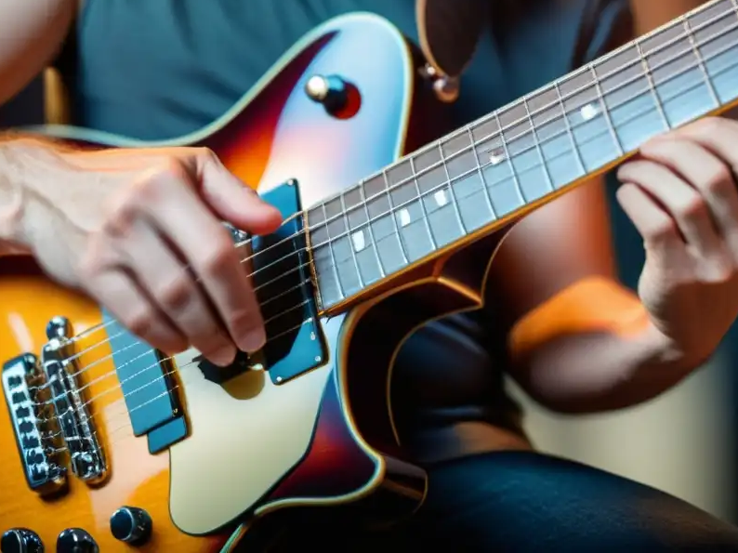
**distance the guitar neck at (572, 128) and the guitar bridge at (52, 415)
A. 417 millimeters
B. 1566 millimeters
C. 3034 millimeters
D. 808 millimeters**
A

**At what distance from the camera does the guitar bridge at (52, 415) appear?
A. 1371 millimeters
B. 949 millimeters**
B

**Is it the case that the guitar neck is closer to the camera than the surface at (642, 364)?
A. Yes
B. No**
A

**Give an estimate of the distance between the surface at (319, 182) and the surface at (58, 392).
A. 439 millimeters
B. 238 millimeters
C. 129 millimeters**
B

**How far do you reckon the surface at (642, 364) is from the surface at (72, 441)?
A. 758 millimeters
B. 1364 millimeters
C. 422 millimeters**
C

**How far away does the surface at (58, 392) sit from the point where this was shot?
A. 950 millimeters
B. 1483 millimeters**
A

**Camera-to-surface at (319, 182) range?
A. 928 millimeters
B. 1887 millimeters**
A

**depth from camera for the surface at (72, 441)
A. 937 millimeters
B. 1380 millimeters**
A

